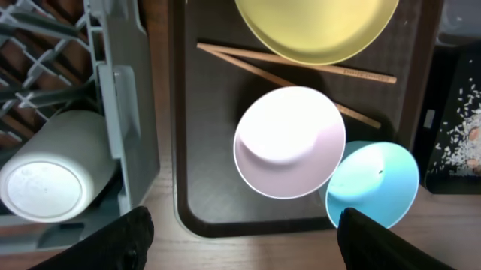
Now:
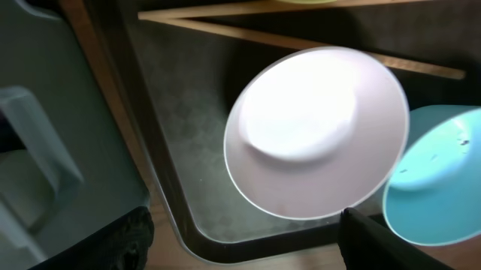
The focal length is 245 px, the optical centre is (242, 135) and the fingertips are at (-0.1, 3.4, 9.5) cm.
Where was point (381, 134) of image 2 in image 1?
[328, 153]
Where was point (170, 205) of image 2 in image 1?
[177, 182]
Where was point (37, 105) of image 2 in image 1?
[133, 81]
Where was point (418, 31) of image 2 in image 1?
[356, 94]
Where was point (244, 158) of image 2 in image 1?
[240, 152]
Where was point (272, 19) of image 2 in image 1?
[276, 67]
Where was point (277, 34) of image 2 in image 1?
[277, 75]
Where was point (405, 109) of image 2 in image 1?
[344, 139]
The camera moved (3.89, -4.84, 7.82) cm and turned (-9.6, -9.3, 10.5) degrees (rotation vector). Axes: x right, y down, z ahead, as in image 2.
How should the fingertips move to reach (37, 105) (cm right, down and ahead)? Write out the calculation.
Same point in image 1: (133, 81)
Lens distortion: small
Without the rotation = (133, 81) rotated by (9.6, 9.3, -10.5) degrees = (163, 58)
Shift in x = 163 - 37 = 126 px
Pixels from centre = 163 - 242 = -79 px
Depth = (focal length * move right - pixels from centre * move ahead) / shift = (245 * 3.89 - (-79) * 7.82) / 126 = (953.05 - (-617.78)) / 126 = 1570.83 / 126 = 12.5 cm
Right of the camera ≈ -10.6 cm
Down from the camera ≈ -1.6 cm
From the fingertips = (right, down, depth) - fingertips = (-10.6, -1.6, 12.5) - (-0.1, 3.4, 9.5) = (-10.5, -5.0, 3.0) cm
Between the fingers? no
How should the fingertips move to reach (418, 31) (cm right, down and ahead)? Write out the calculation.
Same point in image 1: (356, 94)
Lens distortion: small, but the shift is too small to rely on once the turn is undone
Estimated depth ≈ 17.9 cm
Right of the camera ≈ 13.0 cm
Down from the camera ≈ -7.8 cm
From the fingertips = (right, down, depth) - fingertips = (13.0, -7.8, 17.9) - (-0.1, 3.4, 9.5) = (13.1, -11.2, 8.4) cm
Between the fingers? no
